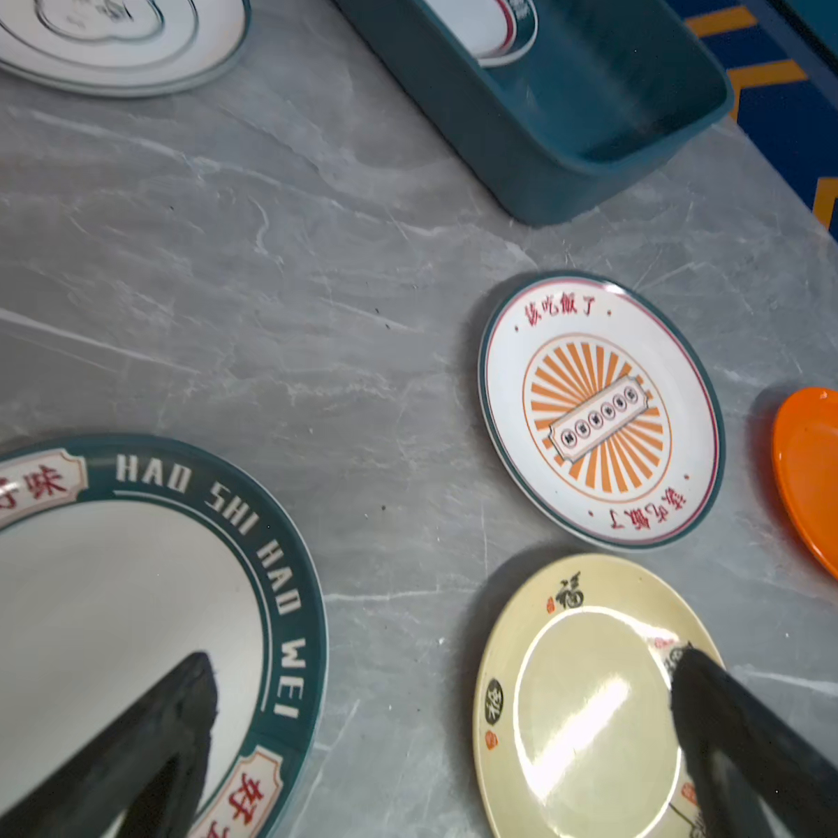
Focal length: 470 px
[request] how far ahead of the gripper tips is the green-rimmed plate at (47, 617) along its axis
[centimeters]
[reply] approx. 7.2 centimeters
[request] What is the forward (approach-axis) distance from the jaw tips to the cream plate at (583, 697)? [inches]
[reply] approx. 3.8 inches
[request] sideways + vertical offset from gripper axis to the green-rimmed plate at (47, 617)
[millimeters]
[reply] 162 millimeters left, 68 millimeters down
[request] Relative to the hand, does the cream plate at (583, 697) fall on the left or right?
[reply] right
